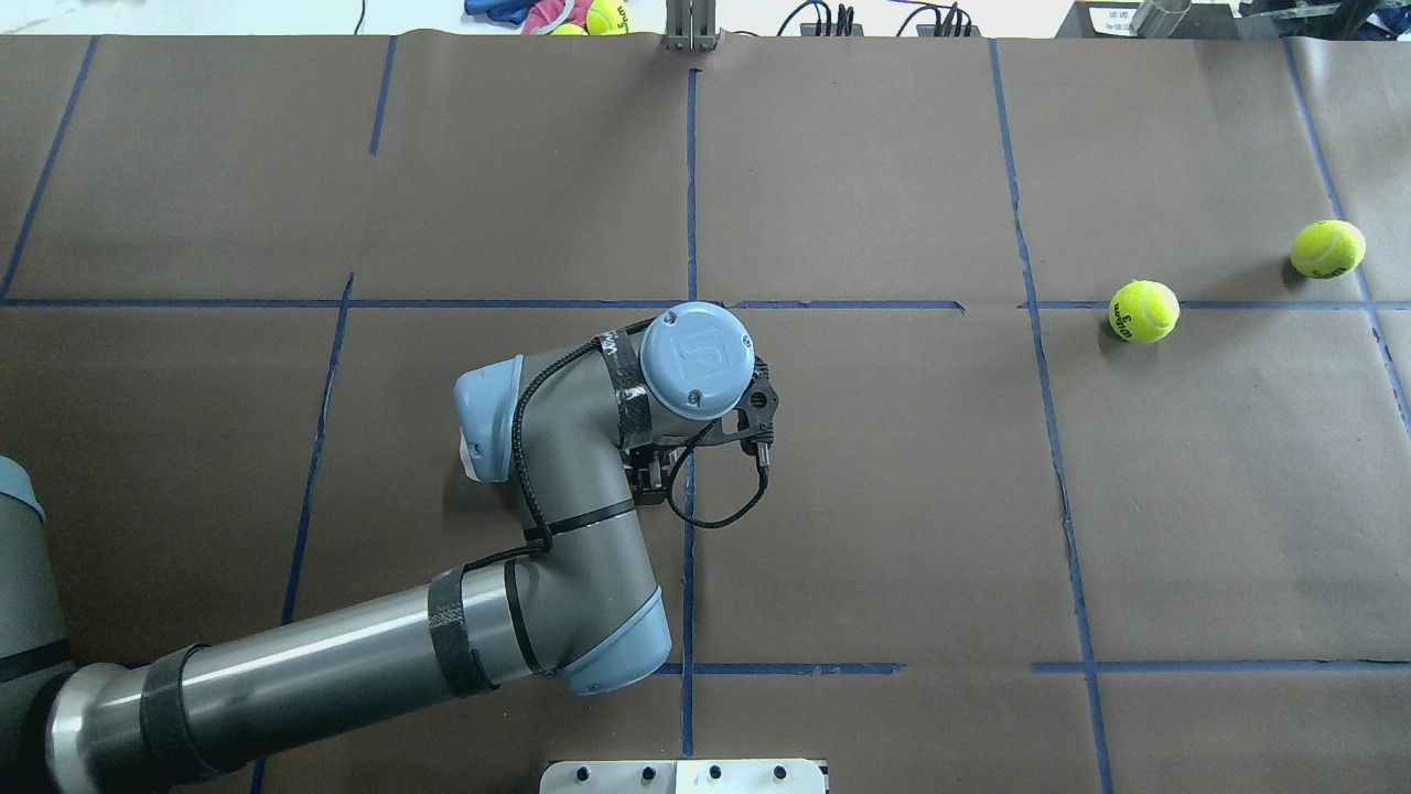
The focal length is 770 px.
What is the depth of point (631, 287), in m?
0.906
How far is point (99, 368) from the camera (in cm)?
85.9
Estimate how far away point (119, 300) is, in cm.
89.4
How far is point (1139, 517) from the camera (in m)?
0.815
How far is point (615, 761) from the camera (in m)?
0.713
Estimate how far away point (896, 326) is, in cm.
89.1
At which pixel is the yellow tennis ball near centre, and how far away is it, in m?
(1140, 311), 0.836 m
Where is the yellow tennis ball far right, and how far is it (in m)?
(1329, 248), 0.871 m
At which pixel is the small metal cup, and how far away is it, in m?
(1152, 19), 1.080 m
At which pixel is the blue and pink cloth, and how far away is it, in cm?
(538, 18), 116.6 cm
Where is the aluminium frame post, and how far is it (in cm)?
(690, 24), 99.2 cm
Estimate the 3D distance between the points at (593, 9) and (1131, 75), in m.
0.752
